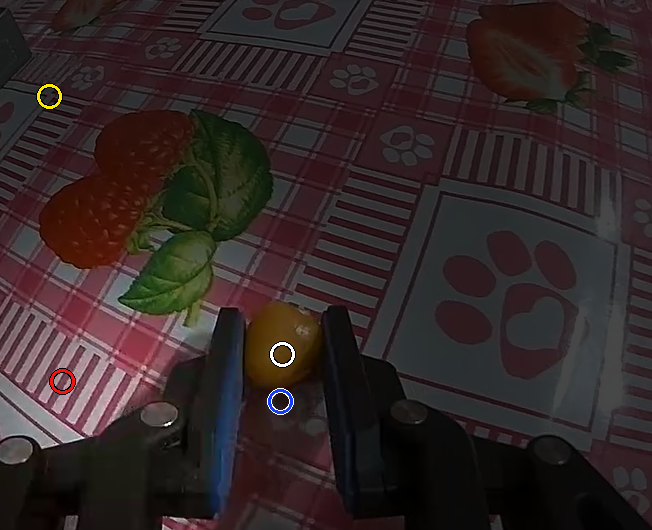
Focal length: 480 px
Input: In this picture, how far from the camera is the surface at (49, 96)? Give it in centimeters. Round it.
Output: Approximately 20 centimeters.
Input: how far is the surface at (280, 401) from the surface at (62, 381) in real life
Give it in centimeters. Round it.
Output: Approximately 7 centimeters.
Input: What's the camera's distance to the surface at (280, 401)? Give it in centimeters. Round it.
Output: Approximately 13 centimeters.
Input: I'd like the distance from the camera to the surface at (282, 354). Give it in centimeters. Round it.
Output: Approximately 11 centimeters.
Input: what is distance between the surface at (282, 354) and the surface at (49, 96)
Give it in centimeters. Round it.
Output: Approximately 18 centimeters.
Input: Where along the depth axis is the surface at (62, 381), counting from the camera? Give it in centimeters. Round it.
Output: Approximately 13 centimeters.
